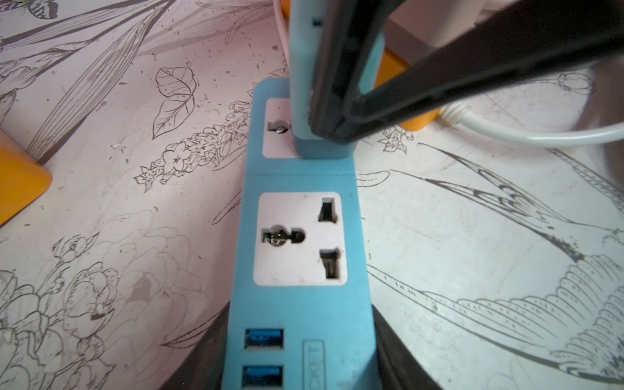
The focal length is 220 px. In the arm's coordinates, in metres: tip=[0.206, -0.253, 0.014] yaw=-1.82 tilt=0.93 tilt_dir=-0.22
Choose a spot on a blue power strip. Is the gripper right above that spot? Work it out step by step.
Blue power strip: at (300, 331)
Going straight down, the gripper lands at: (302, 314)
Error right in the picture ≈ 0.001 m
Error up in the picture ≈ -0.004 m
Picture right, in the arm's axes = (cos(yaw), sin(yaw)) = (cos(-1.82), sin(-1.82)) = (-0.247, -0.969)
Picture up, in the arm's axes = (-sin(yaw), cos(yaw)) = (0.969, -0.247)
Move = error right * picture right + error up * picture up = 0.001 * (-0.247, -0.969) + (-0.004) * (0.969, -0.247) = (-0.004, 0.000) m
New position = tip + move = (0.206, -0.253) + (-0.004, 0.000) = (0.202, -0.253) m
Distance to move = sqrt((-0.004)^2 + 0.000^2) = 0.004 m
Lined up (within 0.02 m)? 0.004 < 0.02, so yes
